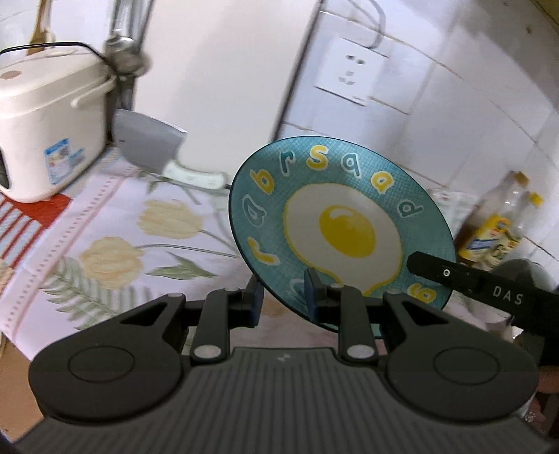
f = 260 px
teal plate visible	Y
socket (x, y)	(353, 73)
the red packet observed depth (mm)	not in this picture
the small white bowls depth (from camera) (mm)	not in the image
